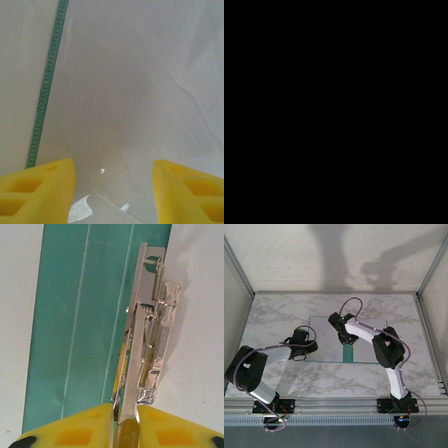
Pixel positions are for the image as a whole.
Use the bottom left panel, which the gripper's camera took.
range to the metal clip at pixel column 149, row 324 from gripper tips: 4 centimeters
